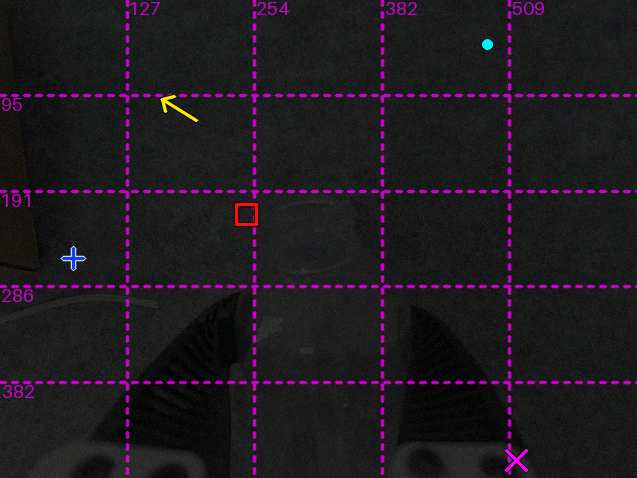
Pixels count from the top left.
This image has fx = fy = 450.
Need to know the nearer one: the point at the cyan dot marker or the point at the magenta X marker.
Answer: the point at the magenta X marker
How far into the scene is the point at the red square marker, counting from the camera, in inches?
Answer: about 8.6 inches
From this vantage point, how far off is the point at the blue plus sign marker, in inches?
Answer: about 8.5 inches
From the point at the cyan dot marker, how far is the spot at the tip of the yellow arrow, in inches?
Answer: about 6.7 inches
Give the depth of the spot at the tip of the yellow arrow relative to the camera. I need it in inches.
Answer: about 9.2 inches
